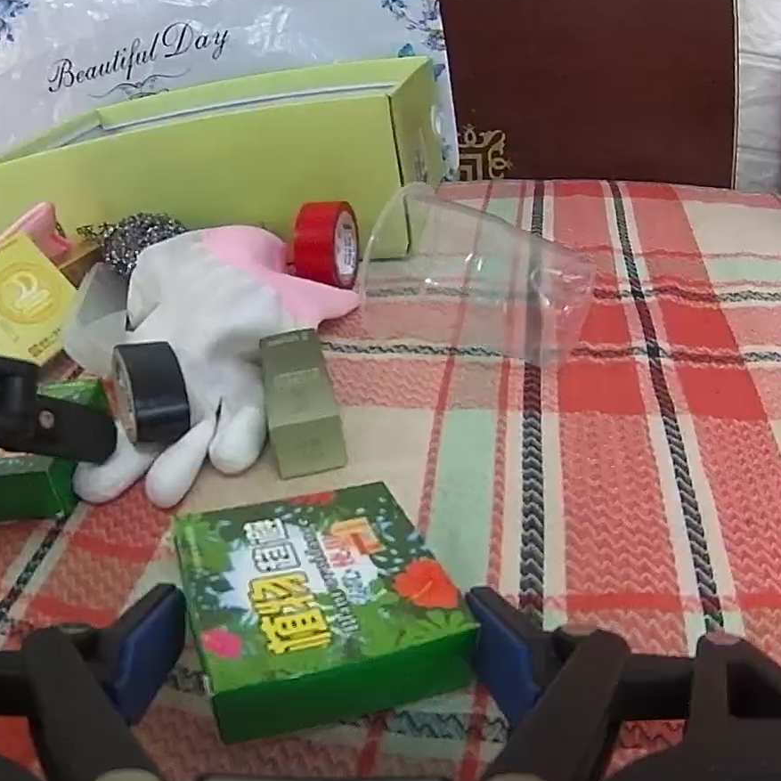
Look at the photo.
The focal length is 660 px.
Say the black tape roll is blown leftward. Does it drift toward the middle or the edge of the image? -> the edge
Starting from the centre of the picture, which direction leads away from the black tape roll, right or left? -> right
